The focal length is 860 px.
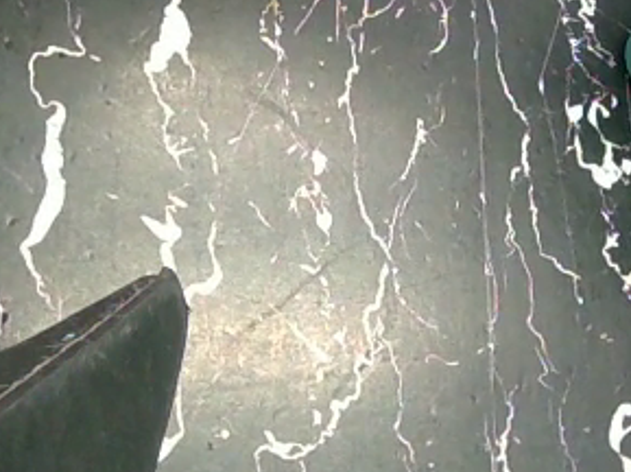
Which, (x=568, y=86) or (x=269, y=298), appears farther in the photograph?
(x=568, y=86)

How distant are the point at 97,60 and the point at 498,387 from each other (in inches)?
7.33

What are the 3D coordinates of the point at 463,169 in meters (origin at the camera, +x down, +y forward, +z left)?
(-0.027, 0.338, -0.060)

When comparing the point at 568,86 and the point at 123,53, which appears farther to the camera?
the point at 568,86

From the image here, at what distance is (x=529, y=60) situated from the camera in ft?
1.189

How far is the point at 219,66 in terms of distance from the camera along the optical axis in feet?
1.027

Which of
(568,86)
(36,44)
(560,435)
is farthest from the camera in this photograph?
(568,86)

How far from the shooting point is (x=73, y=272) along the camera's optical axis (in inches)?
11.03

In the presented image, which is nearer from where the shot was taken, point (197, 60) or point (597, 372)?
point (197, 60)

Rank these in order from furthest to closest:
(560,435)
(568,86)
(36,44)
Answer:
(568,86), (560,435), (36,44)

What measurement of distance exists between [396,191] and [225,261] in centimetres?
7.2

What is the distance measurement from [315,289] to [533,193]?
0.105 m

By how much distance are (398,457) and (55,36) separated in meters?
0.185

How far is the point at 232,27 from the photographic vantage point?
1.044 feet

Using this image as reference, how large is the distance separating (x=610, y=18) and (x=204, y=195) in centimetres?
21.4

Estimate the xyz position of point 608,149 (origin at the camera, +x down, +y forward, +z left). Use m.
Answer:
(-0.038, 0.366, -0.129)

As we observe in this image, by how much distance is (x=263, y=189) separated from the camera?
30.8cm

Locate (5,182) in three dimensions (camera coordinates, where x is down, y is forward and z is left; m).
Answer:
(-0.017, 0.280, 0.096)

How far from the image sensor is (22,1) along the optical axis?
0.966ft

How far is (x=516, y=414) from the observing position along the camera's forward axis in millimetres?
320

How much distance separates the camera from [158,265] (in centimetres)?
29.0

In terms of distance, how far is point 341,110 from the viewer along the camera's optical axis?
12.83 inches
